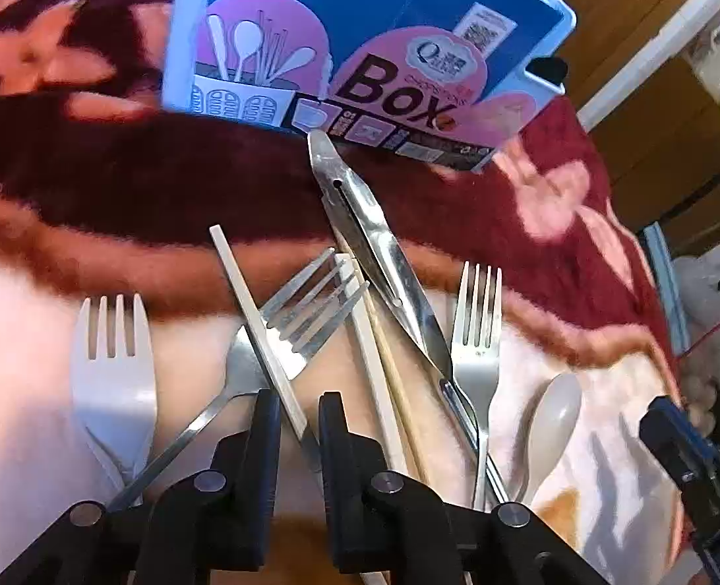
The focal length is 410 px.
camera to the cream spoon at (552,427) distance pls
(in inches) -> 6.4
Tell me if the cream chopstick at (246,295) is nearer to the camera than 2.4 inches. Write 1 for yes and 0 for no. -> 0
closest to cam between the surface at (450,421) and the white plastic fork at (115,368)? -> white plastic fork at (115,368)
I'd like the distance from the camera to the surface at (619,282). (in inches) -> 10.2
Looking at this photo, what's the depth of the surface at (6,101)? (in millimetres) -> 113
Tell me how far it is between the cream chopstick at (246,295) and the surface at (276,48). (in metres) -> 0.091
